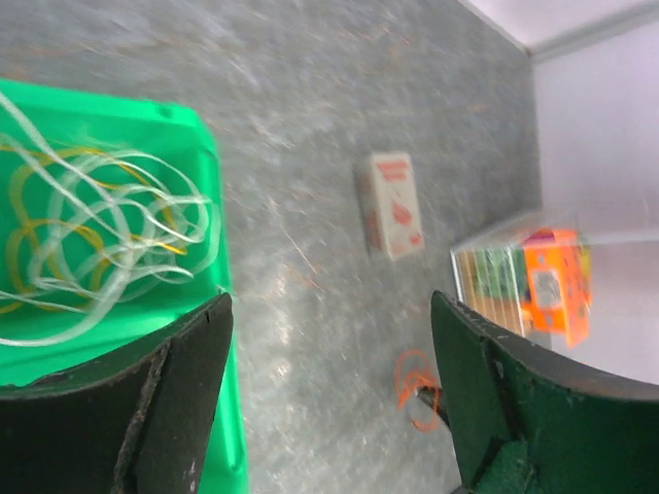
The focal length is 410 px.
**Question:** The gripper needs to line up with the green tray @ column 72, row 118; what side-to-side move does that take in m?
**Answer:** left 0.126

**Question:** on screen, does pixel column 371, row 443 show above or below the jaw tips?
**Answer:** below

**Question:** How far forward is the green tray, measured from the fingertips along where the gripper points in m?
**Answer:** 0.094

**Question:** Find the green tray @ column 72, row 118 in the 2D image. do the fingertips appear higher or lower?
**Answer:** lower

